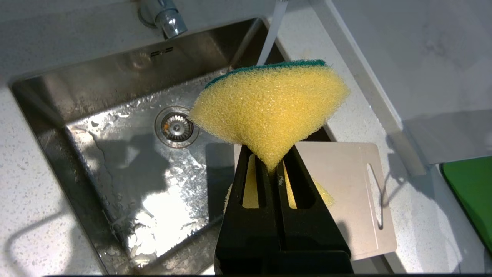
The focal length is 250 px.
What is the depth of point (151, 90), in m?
0.61
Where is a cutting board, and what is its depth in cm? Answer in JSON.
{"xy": [337, 161], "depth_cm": 51.7}
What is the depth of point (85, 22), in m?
0.41
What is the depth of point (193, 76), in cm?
66.2
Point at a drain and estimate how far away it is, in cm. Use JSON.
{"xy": [177, 132], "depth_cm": 63.0}
